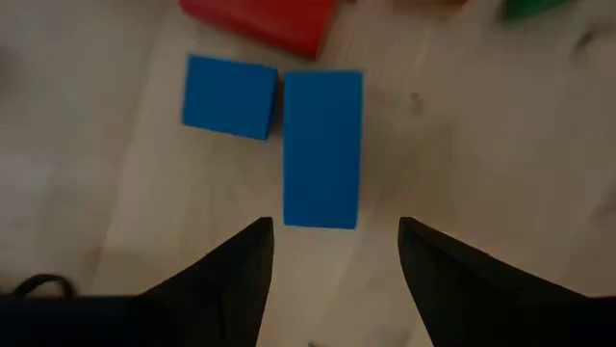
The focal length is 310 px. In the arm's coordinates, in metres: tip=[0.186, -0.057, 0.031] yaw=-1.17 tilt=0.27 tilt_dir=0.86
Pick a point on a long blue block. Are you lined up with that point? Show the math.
Long blue block: at (322, 147)
Going straight down, the gripper lands at: (339, 225)
Error right in the image ≈ -0.006 m
Error up in the image ≈ 0.029 m
Image right, in the arm's axes = (cos(yaw), sin(yaw)) = (cos(-1.17), sin(-1.17)) = (0.390, -0.921)
Image up, in the arm's axes = (-sin(yaw), cos(yaw)) = (0.921, 0.390)
Move = error right · image right + error up · image up = -0.006 · (0.390, -0.921) + 0.029 · (0.921, 0.390) = (0.024, 0.017) m
Target = tip + move = (0.186, -0.057) + (0.024, 0.017) = (0.210, -0.040) m
Length of the move = √(0.024² + 0.017²) = 0.029 m
Lined up (within 0.02 m)? 0.029 ≥ 0.02, so no
